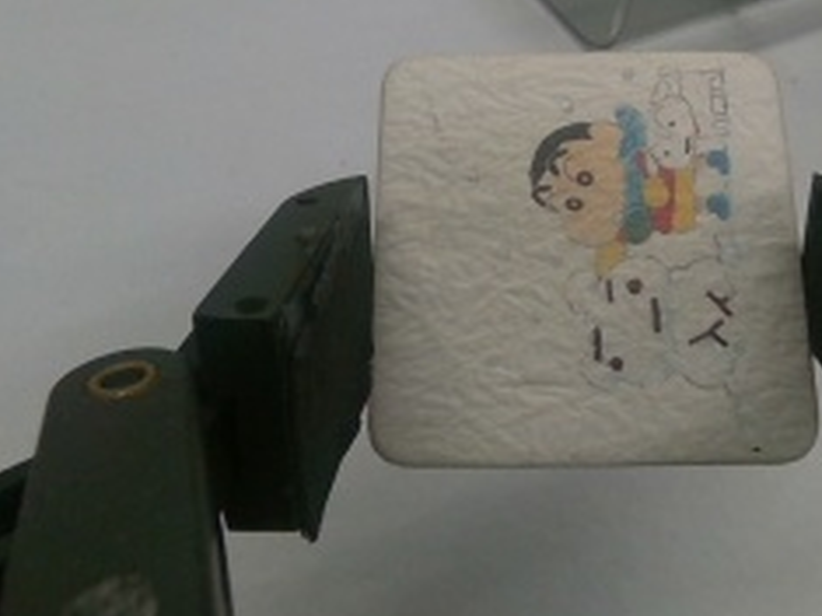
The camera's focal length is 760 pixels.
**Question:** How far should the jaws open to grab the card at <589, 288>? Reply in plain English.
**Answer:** The real-world width of the card at <589, 288> is close to 5 cm.

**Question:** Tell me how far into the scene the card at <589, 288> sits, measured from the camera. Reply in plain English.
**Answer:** The scene depth at the card at <589, 288> is 9 cm.

